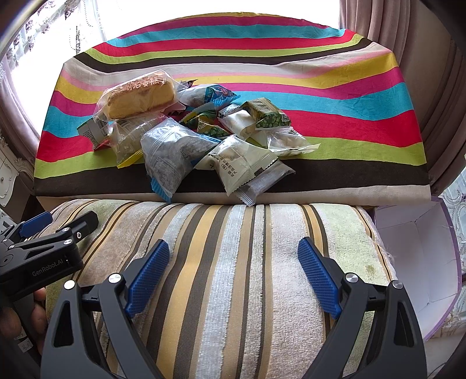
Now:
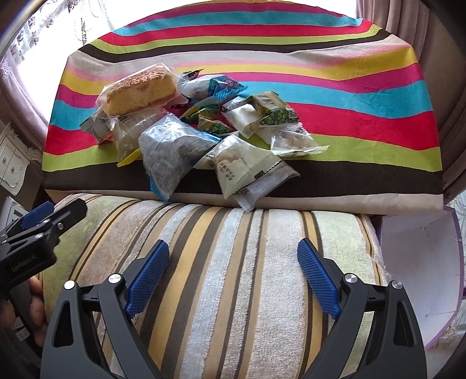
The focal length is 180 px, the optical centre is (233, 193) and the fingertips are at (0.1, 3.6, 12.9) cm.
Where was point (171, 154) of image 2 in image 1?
[174, 154]
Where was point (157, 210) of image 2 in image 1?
[159, 208]
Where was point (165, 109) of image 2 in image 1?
[163, 114]
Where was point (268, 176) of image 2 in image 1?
[267, 173]
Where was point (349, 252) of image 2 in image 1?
[351, 235]
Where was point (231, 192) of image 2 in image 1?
[234, 188]
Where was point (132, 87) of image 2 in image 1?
[133, 91]
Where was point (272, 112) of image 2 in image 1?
[267, 116]
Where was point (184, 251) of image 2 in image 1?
[192, 244]
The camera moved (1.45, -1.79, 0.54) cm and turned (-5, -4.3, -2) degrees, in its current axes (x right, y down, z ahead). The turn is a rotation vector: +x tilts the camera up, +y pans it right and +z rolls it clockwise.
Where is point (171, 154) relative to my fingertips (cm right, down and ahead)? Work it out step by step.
Match in image 1: (174, 154)
Lens distortion: small
With the camera's turn undone = (174, 154) rotated by (5, 4.3, 2) degrees = (189, 136)
Shift in x = 189 − 171 = 18 px
Pixels from centre = 189 − 233 = -44 px
Depth = (focal length × move right − pixels from centre × move ahead) ÷ shift = (180 × 1.45 − (-44) × 0.54) ÷ 18 = (261 − (-23.76)) ÷ 18 = 284.76 ÷ 18 = 15.8 cm
Right of the camera ≈ -5.8 cm
Down from the camera ≈ -3.6 cm
Offset = (right, down, depth) − fingertips = (-5.8, -3.6, 15.8) − (0.1, 3.6, 12.9) = (-5.9, -7.2, 2.9) cm
Between the fingers? no
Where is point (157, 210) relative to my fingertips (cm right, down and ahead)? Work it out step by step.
Match in image 1: (159, 208)
Lens distortion: small
With the camera's turn undone = (159, 208) rotated by (5, 4.3, 2) degrees = (174, 190)
Shift in y = 190 − 210 = -20 px
Pixels from centre = 190 − 193 = -3 px
Depth = (focal length × move down − pixels from centre × move ahead) ÷ shift = (180 × (-1.79) − (-3) × 0.54) ÷ (-20) = (-322.2 − (-1.62)) ÷ (-20) = -320.58 ÷ (-20) = 16.0 cm
Right of the camera ≈ -7.3 cm
Down from the camera ≈ 1.6 cm
Offset = (right, down, depth) − fingertips = (-7.3, 1.6, 16.0) − (0.1, 3.6, 12.9) = (-7.4, -2.0, 3.1) cm
Between the fingers? no
